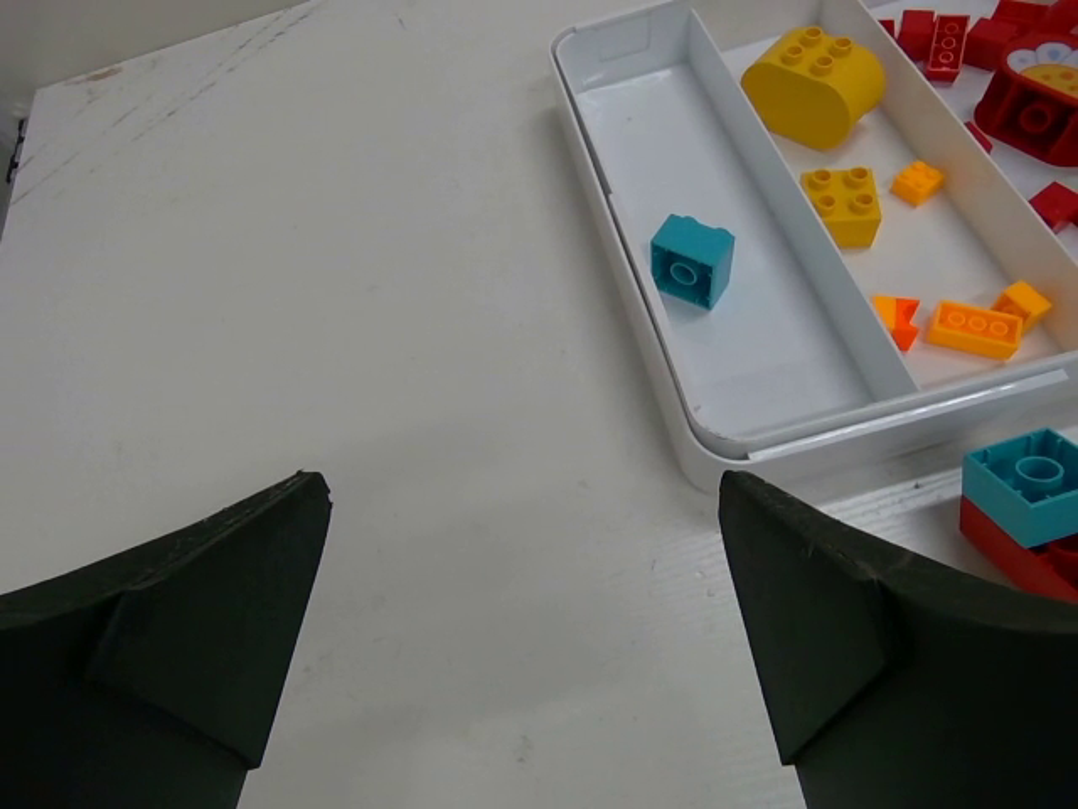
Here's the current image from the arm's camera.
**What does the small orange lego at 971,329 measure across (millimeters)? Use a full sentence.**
The width across the small orange lego at 971,329 works out to 19 mm.

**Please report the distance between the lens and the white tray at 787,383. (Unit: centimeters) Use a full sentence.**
The range from the camera to the white tray at 787,383 is 28 cm.

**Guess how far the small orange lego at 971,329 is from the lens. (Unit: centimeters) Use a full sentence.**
The small orange lego at 971,329 appears at a camera distance of 27 cm.

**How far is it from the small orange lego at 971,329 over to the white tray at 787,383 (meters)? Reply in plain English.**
Straight-line distance, the small orange lego at 971,329 to the white tray at 787,383: 0.08 m.

